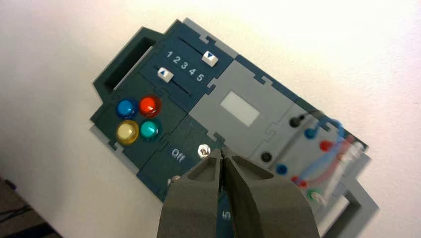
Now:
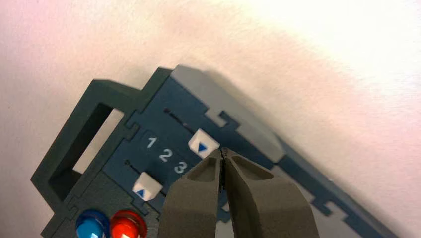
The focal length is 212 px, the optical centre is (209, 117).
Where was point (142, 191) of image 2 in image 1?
[163, 72]
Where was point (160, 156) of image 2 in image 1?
[173, 61]
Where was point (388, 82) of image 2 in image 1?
[302, 47]
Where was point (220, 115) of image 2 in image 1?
[206, 38]
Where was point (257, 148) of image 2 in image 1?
[224, 52]
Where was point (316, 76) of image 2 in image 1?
[263, 46]
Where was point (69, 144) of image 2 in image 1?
[122, 59]
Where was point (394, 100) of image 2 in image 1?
[307, 57]
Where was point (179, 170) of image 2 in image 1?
[183, 66]
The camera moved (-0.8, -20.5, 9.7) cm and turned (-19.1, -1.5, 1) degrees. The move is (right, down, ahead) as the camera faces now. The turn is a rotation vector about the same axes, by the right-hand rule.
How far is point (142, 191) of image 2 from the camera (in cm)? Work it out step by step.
Match in image 1: (163, 72)
Lens distortion: small
Without the rotation = (163, 72) rotated by (19.1, 1.5, -1) degrees = (161, -9)
Parallax in y = -9 - 191 = -200 px
Pixels from centre = -9 - 117 = -126 px
Depth = (focal length · move down - pixels from centre · move ahead) / parallax = (212 · (-20.5) - (-126) · 9.7) / (-200) = (-4346 - (-1222.2)) / (-200) = -3123.8 / (-200) = 15.6 cm
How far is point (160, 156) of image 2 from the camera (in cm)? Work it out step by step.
Match in image 1: (173, 61)
Lens distortion: small
Without the rotation = (173, 61) rotated by (19.1, 1.5, -1) degrees = (172, -24)
Parallax in y = -24 - 156 = -180 px
Pixels from centre = -24 - 117 = -141 px
Depth = (focal length · move down - pixels from centre · move ahead) / parallax = (212 · (-20.5) - (-141) · 9.7) / (-180) = (-4346 - (-1367.7)) / (-180) = -2978.3 / (-180) = 16.5 cm
